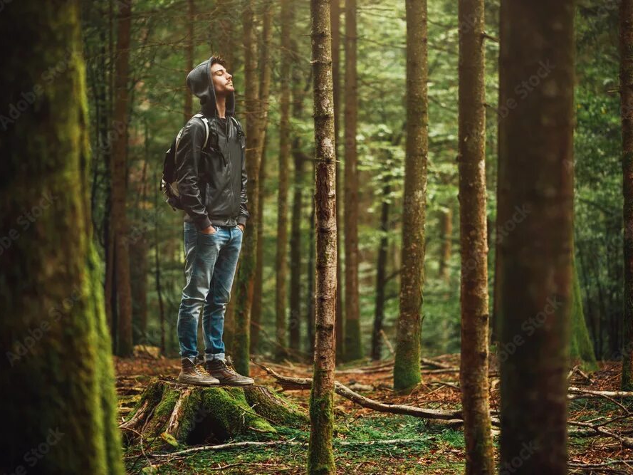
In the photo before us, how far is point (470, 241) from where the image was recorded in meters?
4.31

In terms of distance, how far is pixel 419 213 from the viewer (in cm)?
896

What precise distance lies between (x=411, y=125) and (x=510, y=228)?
233 inches

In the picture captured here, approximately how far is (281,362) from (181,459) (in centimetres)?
893

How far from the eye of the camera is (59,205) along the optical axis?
3.22 meters

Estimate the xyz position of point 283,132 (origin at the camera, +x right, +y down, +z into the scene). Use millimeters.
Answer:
(-778, -2450, 14760)

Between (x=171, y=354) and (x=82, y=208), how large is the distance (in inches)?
547

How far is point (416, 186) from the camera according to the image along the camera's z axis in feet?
29.4

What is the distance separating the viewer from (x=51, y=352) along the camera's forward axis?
10.5ft

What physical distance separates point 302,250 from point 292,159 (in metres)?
4.54

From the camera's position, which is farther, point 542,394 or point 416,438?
point 416,438

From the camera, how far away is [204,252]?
21.2 ft

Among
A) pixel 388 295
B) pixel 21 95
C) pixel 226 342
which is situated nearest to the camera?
pixel 21 95

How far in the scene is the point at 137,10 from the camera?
13.8m

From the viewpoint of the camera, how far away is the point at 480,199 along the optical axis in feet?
14.2

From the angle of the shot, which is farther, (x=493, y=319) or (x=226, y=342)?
(x=493, y=319)

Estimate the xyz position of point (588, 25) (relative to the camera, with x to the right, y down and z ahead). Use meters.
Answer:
(5.46, -4.24, 12.72)

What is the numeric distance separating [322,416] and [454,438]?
2.10m

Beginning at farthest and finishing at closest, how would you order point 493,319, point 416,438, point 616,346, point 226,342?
point 616,346 > point 493,319 > point 226,342 > point 416,438

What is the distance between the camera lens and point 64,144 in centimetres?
324

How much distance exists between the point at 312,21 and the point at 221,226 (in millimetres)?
2508

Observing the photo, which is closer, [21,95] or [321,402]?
[21,95]

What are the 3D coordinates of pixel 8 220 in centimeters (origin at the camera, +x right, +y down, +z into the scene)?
(-149, -8, 307)
